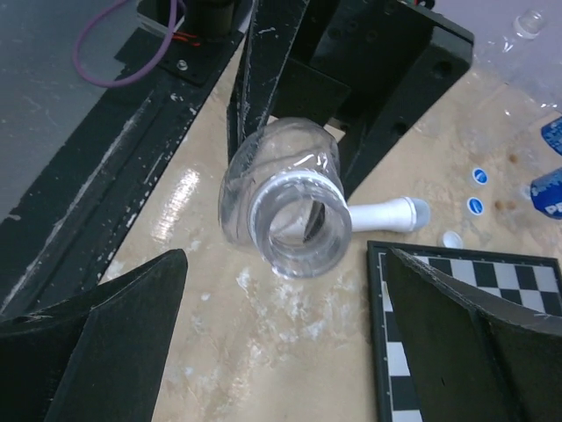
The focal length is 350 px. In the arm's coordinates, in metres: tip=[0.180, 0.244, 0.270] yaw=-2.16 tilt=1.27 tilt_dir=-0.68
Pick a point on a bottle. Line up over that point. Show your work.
Bottle: at (279, 179)
Spot straight below the gripper: (284, 257)
Error right in the image ≈ -0.015 m
Error up in the image ≈ 0.009 m
Image right, in the arm's axes = (cos(yaw), sin(yaw)) = (cos(-2.16), sin(-2.16)) = (-0.556, -0.831)
Image up, in the arm's axes = (-sin(yaw), cos(yaw)) = (0.831, -0.556)
Move = error right * image right + error up * image up = -0.015 * (-0.556, -0.831) + 0.009 * (0.831, -0.556) = (0.016, 0.007) m
Target = tip + move = (0.180, 0.244) + (0.016, 0.007) = (0.196, 0.251) m
Distance to move = sqrt(0.016^2 + 0.007^2) = 0.017 m
Lined up before the move (within 0.02 m)? 0.017 < 0.02, so yes
